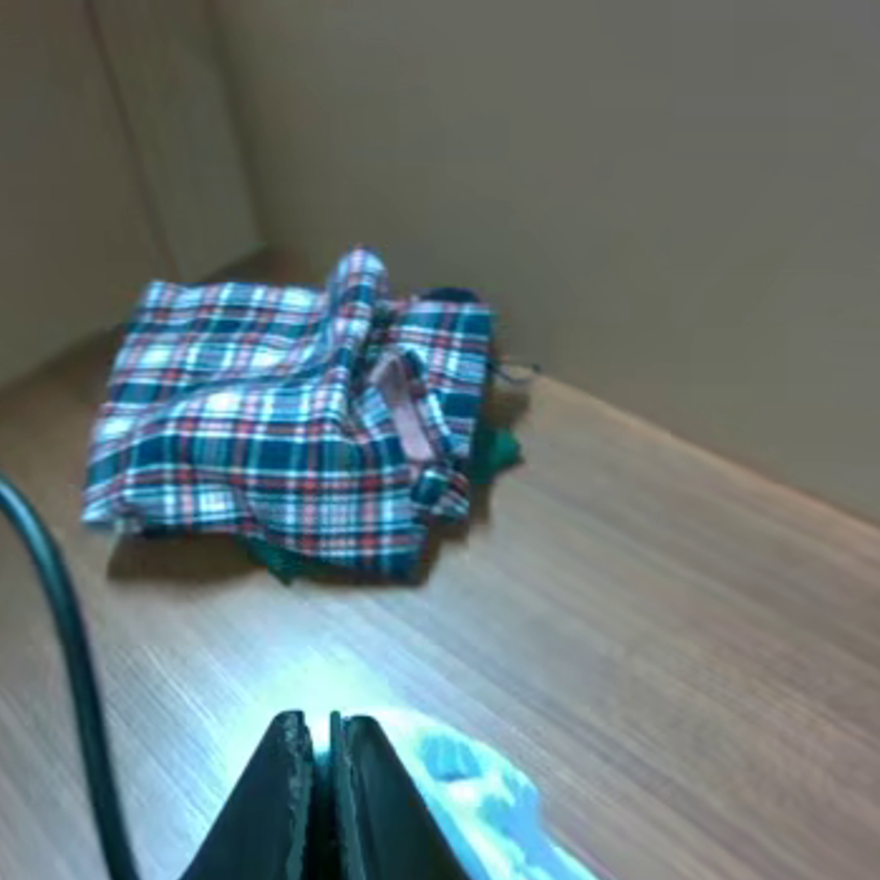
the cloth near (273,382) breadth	27.0 cm
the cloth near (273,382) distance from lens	55.7 cm
